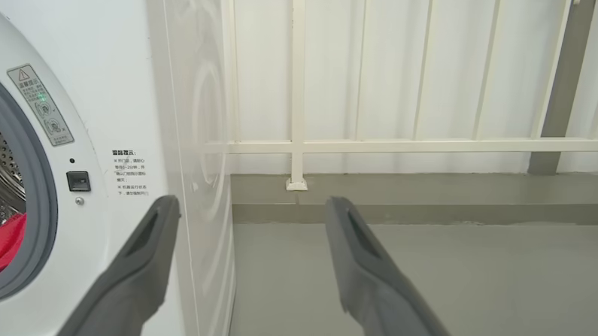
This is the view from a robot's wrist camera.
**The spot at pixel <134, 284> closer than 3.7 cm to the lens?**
No

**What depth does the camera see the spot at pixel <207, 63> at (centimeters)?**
About 48.4 cm

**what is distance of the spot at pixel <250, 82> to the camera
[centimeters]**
About 111.6 cm

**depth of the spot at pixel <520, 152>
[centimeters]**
About 131.5 cm

